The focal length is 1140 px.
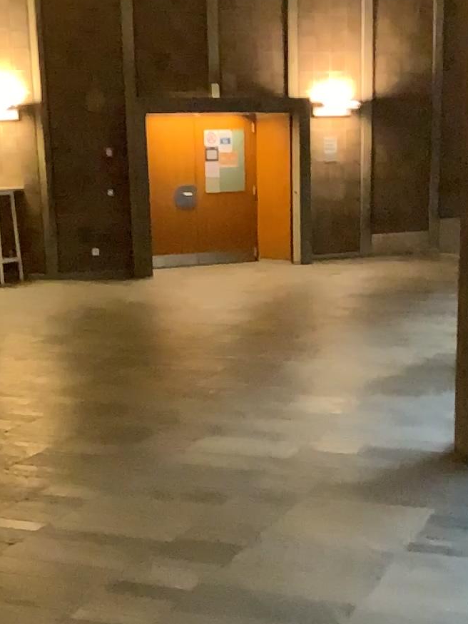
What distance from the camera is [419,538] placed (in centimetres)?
444

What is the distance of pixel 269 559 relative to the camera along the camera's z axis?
4.23 meters

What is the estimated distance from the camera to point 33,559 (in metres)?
4.30

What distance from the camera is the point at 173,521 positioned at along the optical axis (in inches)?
184
